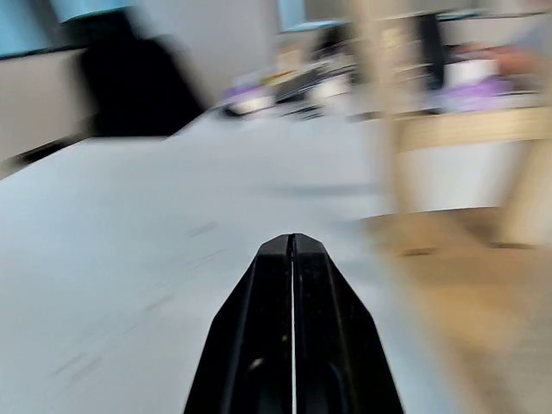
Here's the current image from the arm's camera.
Q1. I'd like to know which is nearer the camera: pixel x=60, y=383 or pixel x=329, y=278.
A1. pixel x=329, y=278

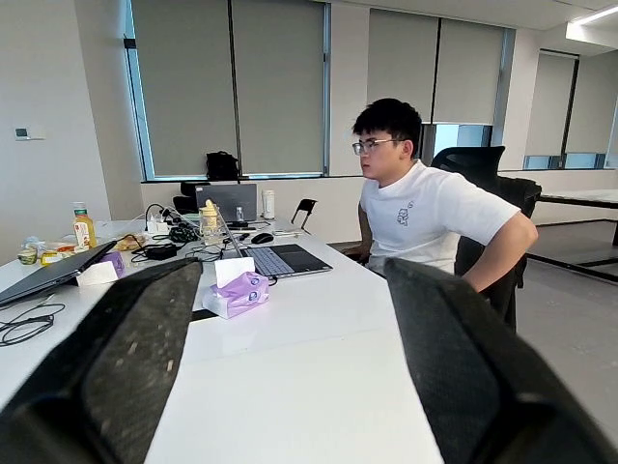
Q2. I'd like to know which is nearer the camera: pixel x=227, y=372 or pixel x=166, y=210.
A2. pixel x=227, y=372

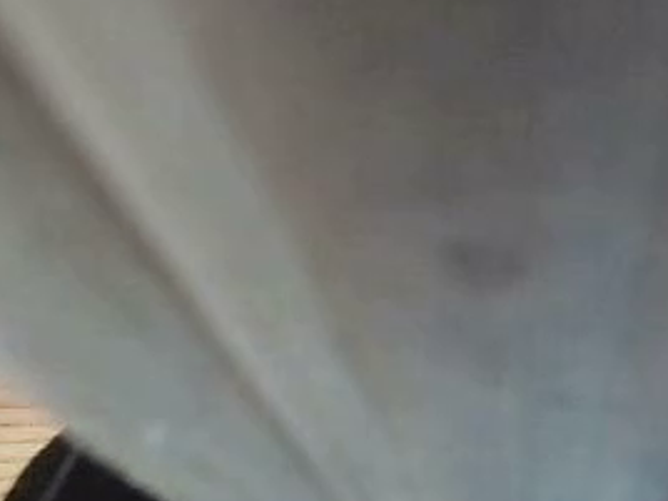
Q3. I'd like to know which is nearer the camera: pixel x=624, y=6 or pixel x=243, y=395.
A3. pixel x=624, y=6

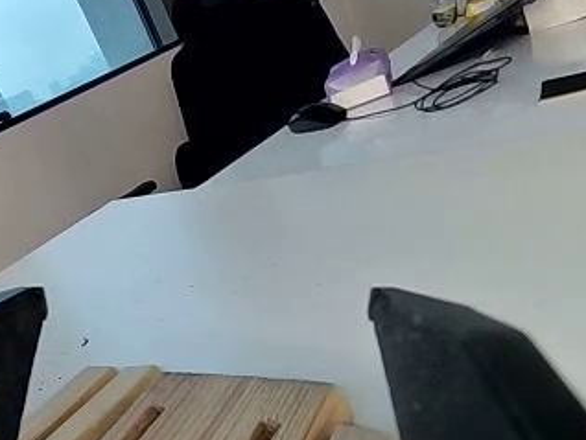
Q4. I'd like to know which is nearer the camera: pixel x=201, y=365 or pixel x=540, y=52.
A4. pixel x=201, y=365

